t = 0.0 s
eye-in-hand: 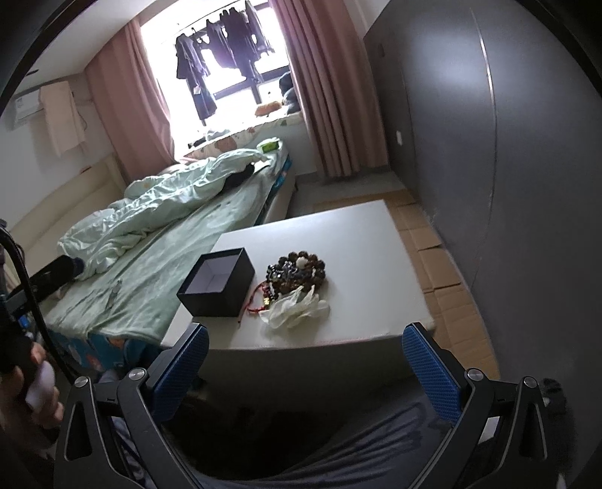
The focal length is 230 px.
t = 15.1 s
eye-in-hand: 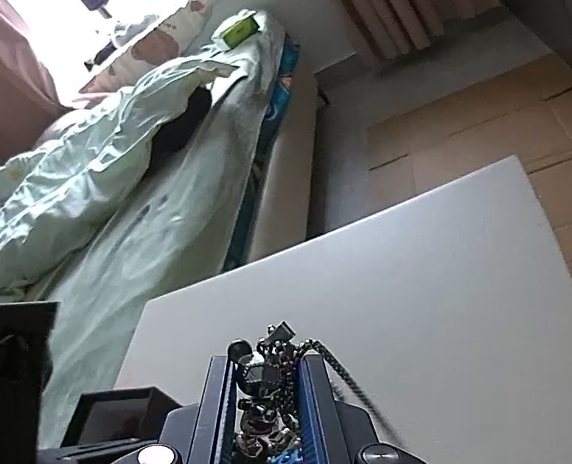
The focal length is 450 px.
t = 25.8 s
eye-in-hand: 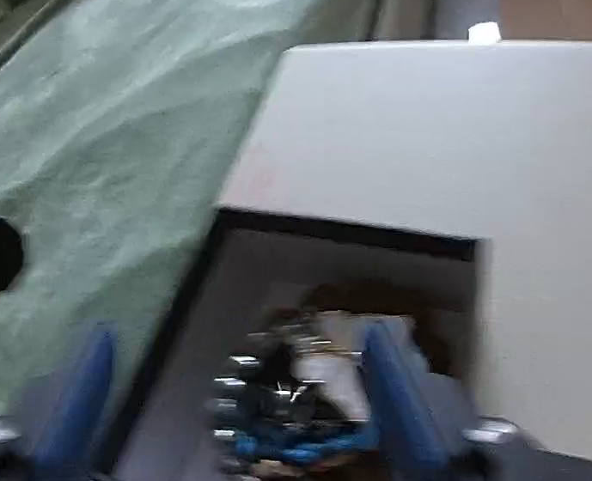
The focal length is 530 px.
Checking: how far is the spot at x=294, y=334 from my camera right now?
approx. 7.3 in
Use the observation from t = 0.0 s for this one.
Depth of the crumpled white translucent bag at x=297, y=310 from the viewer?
approx. 12.1 in
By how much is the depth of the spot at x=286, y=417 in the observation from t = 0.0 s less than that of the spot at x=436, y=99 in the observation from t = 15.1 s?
33.1 in
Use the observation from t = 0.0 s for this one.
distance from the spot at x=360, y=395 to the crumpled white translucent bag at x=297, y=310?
approx. 9.5 in
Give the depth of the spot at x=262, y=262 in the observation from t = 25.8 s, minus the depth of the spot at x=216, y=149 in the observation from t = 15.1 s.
-25.4 in
